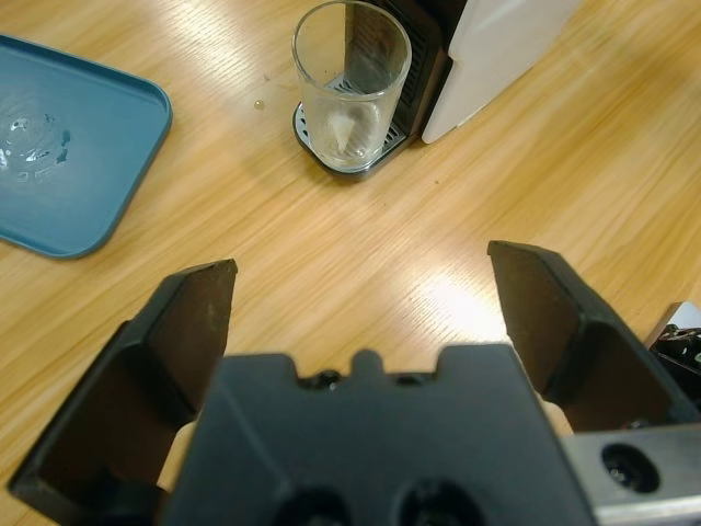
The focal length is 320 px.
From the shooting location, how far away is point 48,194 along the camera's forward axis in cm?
26.4

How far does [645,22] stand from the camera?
383 millimetres

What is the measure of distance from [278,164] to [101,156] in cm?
14.9

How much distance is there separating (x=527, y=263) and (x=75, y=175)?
34.7 centimetres

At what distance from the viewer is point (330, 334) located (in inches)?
10.68

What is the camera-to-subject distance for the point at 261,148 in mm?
296

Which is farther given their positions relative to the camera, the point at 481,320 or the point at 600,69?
the point at 600,69

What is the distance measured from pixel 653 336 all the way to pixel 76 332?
1.623 ft

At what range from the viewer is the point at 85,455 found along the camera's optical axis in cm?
6.0

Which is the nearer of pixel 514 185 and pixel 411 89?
pixel 411 89

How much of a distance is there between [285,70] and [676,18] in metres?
0.515

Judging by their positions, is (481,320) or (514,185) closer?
(481,320)

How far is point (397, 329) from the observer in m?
0.278

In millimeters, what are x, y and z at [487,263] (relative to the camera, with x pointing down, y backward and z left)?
(-19, -299, -120)

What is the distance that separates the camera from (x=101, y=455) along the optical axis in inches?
2.52

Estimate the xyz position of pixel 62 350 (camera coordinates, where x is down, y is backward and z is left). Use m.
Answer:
(0.051, -0.246, 0.227)

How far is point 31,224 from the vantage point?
25.9 centimetres

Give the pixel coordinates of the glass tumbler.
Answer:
[352, 82]
